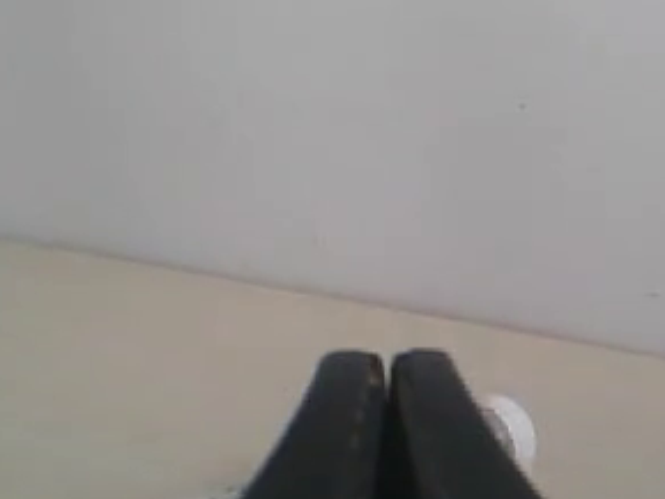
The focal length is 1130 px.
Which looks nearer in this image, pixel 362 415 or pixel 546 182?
pixel 362 415

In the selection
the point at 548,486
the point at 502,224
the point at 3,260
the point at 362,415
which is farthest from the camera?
the point at 3,260

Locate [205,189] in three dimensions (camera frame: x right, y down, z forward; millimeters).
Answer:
(-90, -43, 813)

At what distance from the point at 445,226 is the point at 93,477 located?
270 millimetres

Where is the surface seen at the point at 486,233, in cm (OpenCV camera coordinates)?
(10.1, -1.0, 73.9)

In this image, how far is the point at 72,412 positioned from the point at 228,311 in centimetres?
13.9

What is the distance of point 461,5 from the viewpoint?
0.67 m

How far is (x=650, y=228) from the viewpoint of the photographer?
2.268 ft

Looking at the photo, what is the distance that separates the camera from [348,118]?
0.74m

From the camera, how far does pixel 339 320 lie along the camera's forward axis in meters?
0.77

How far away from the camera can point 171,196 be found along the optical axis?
0.83m

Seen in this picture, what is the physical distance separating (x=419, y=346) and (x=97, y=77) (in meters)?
0.30

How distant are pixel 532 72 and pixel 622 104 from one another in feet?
0.19

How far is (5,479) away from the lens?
633mm

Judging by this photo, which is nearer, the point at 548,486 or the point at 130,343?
the point at 548,486

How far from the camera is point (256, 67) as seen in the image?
0.75 m

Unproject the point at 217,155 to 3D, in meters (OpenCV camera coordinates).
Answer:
(-0.081, -0.066, 0.795)

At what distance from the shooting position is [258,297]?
31.57 inches

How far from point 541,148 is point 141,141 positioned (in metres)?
0.29

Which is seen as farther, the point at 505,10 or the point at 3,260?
the point at 3,260

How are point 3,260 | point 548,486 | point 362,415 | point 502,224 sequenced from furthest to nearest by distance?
1. point 3,260
2. point 502,224
3. point 548,486
4. point 362,415

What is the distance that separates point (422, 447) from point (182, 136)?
0.72m

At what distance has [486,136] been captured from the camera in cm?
70.7
